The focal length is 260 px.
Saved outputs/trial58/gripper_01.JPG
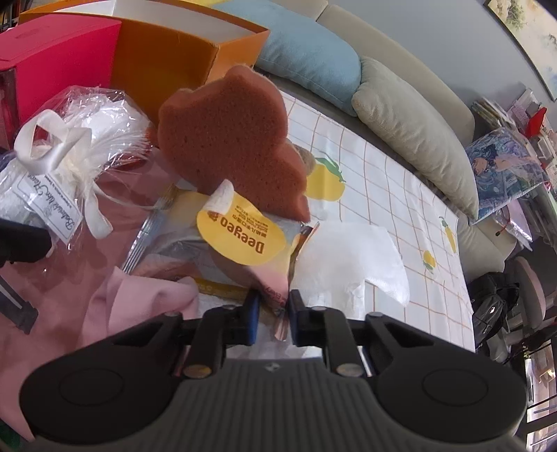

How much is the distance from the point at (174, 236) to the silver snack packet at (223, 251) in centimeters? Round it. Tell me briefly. It comes to 4 cm.
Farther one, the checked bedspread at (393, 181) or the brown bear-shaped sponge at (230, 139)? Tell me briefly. The checked bedspread is farther.
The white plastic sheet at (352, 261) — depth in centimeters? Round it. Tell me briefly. Estimated at 19 cm.
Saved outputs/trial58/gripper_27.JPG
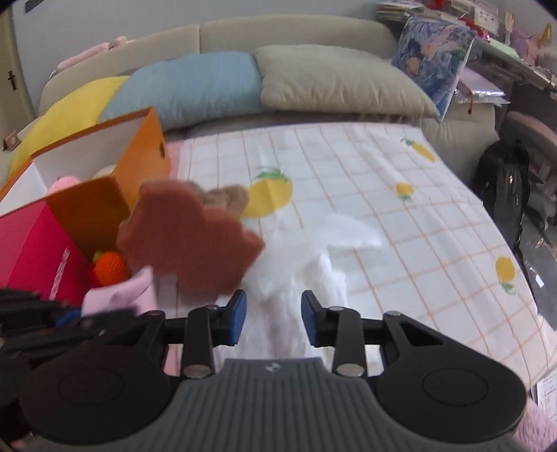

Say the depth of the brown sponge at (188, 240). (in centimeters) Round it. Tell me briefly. 20 cm.
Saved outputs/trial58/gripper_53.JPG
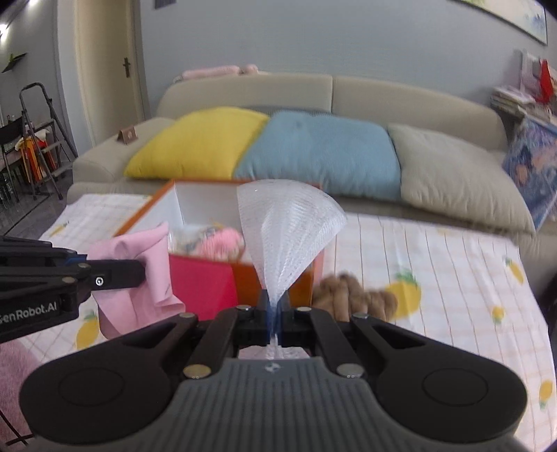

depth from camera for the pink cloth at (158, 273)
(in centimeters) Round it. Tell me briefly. Approximately 17 cm.
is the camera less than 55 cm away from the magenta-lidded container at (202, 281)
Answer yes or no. Yes.
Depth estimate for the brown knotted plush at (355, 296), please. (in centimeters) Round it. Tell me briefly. The brown knotted plush at (355, 296) sits about 33 cm away.
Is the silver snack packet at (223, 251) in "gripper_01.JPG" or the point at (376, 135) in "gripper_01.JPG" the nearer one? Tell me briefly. the silver snack packet at (223, 251) in "gripper_01.JPG"
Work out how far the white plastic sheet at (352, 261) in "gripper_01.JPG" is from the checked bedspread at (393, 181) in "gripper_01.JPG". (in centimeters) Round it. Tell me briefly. Just about 31 cm.
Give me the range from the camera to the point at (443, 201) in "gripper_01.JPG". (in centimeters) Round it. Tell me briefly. Its depth is about 55 cm.
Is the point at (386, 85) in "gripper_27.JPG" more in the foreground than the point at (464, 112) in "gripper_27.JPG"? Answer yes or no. Yes.
